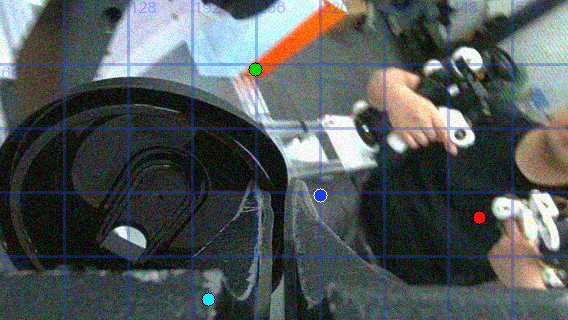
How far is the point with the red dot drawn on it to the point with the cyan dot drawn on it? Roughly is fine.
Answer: Around 1134 mm, point to point.
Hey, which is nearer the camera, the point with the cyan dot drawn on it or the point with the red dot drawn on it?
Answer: the point with the cyan dot drawn on it
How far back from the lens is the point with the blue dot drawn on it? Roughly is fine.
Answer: The camera is 1088 mm from the point with the blue dot drawn on it.
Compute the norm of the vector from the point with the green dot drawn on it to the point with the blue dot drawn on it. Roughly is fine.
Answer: Best guess: 339 mm.
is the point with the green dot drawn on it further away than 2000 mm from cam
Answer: no
